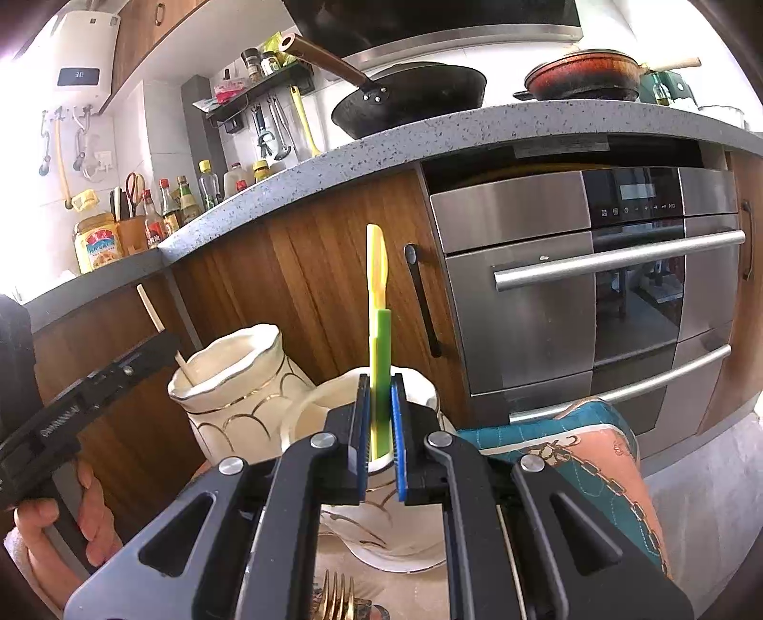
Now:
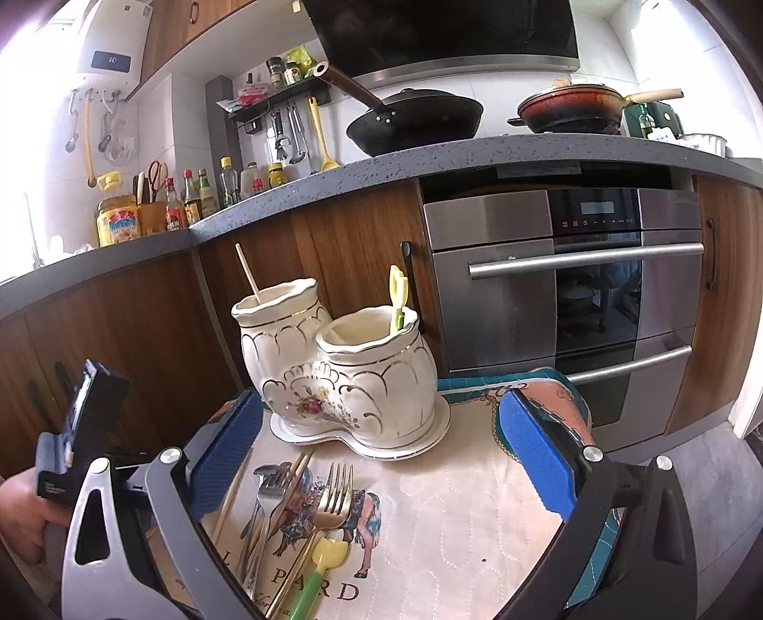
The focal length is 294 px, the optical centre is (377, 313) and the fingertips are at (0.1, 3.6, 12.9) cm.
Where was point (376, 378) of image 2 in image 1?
[374, 509]
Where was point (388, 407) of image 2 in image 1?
[395, 531]
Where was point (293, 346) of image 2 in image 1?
[248, 441]
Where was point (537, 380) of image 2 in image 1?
[590, 430]
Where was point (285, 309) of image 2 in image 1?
[230, 393]
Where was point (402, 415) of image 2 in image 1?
[416, 533]
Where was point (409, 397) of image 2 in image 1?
[426, 519]
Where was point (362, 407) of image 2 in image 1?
[356, 535]
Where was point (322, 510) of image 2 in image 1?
[322, 616]
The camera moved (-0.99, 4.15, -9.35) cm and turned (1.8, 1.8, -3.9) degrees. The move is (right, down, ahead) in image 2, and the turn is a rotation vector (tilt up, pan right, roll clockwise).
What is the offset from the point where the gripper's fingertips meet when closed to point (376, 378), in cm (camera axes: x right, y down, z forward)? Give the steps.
In image 1: (374, 509)
Lens distortion: too large to triangulate
Estimated depth ~ 19.5 cm
Right of the camera = (x - centre x) * depth / focal length = (376 - 377) * 19.5 / 294 = -0.1 cm
Down from the camera = (y - centre y) * depth / focal length = (378 - 313) * 19.5 / 294 = 4.3 cm
Offset = (right, down, depth) - fingertips = (-0.1, 4.3, 19.5) - (0.1, 3.6, 12.9) = (-0.2, 0.7, 6.6) cm
Between the fingers? no
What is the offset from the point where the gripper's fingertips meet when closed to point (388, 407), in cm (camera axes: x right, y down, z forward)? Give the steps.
In image 1: (395, 531)
Lens distortion: too large to triangulate
Estimated depth ~ 19.8 cm
Right of the camera ~ 0.8 cm
Down from the camera ~ 6.6 cm
Offset = (right, down, depth) - fingertips = (0.8, 6.6, 19.8) - (0.1, 3.6, 12.9) = (0.7, 3.0, 6.9) cm
Between the fingers? no
